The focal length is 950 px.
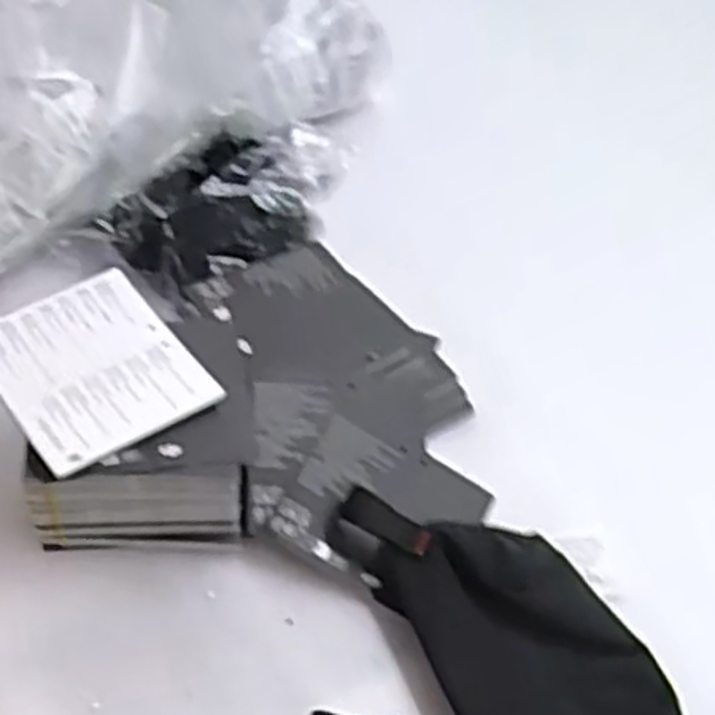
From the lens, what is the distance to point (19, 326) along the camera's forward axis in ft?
1.531

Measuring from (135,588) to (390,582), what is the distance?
5.02 inches

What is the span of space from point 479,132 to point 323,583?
1.150 metres

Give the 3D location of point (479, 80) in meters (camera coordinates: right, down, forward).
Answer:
(0.164, -0.382, 1.453)

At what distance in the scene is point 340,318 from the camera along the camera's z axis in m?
0.544

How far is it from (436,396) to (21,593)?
25.1 cm

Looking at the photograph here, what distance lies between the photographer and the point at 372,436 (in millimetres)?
510

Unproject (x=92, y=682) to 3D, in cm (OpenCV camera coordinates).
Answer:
(-12.3, 15.1, 41.7)

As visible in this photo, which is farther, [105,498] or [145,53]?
[145,53]

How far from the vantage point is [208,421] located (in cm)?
45.2

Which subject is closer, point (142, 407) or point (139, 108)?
point (142, 407)

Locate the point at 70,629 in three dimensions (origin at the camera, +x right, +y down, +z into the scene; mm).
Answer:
(-138, 131, 432)

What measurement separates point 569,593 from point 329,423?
148 millimetres

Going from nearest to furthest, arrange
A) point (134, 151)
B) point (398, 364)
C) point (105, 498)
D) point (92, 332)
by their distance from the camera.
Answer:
point (105, 498)
point (92, 332)
point (398, 364)
point (134, 151)

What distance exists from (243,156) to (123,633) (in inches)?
11.77

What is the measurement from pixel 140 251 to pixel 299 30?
211 mm

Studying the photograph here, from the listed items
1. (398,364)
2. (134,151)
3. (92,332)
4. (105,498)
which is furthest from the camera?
(134,151)

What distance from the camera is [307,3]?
27.36 inches

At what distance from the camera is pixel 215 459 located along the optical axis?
1.452ft

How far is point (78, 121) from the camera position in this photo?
574mm

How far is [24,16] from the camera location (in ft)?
1.987

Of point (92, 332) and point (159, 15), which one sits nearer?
point (92, 332)

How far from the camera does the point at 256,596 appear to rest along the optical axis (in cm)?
45.7
